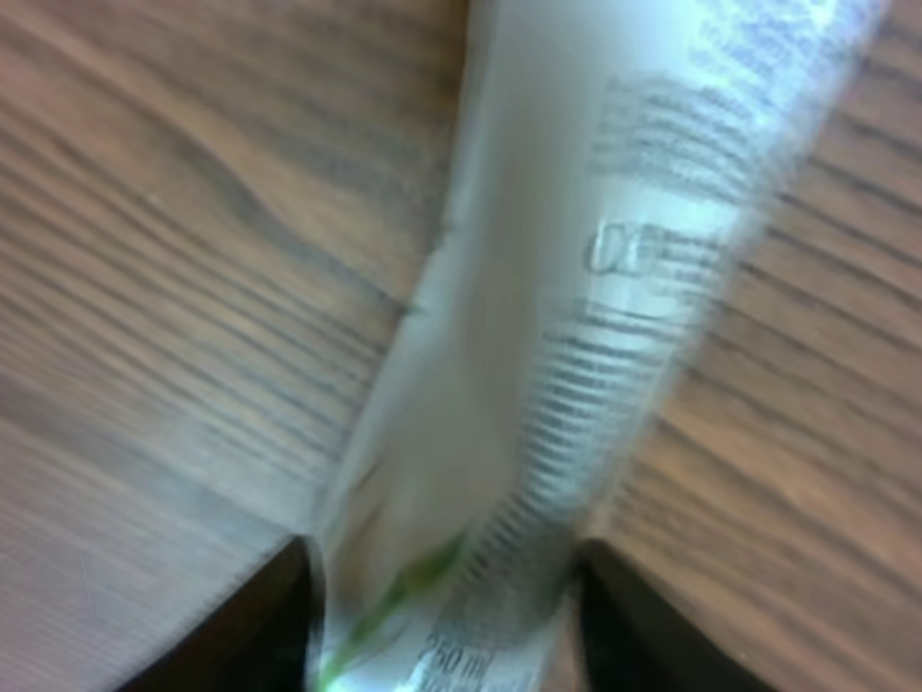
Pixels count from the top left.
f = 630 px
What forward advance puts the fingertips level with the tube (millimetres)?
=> 35mm
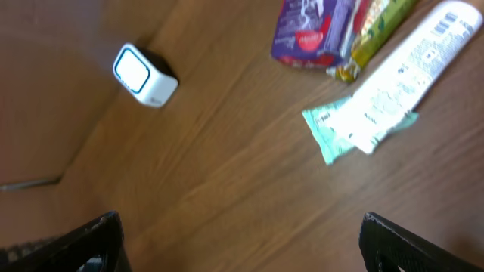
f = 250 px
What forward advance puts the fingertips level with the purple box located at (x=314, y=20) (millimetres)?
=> 265mm
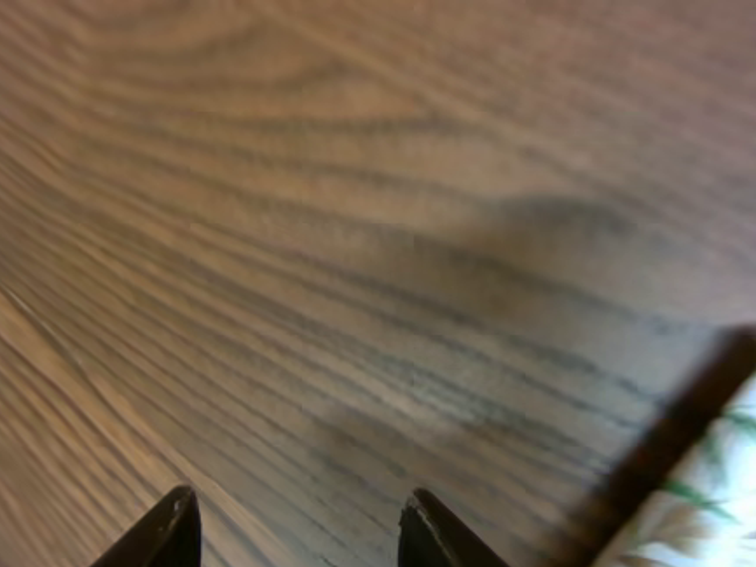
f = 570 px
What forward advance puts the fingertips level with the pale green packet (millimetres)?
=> 13mm
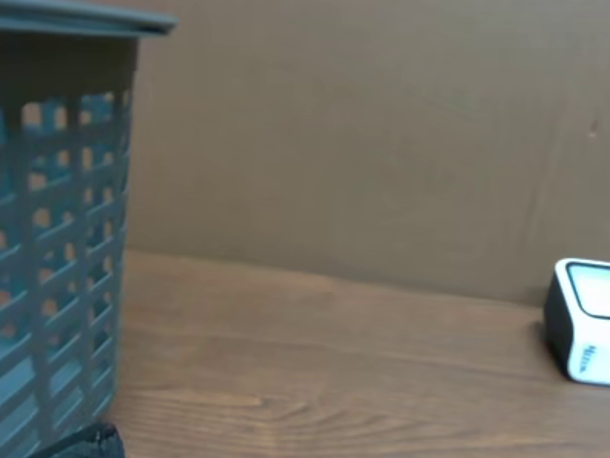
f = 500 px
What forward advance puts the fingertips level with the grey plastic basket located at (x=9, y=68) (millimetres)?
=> 126mm
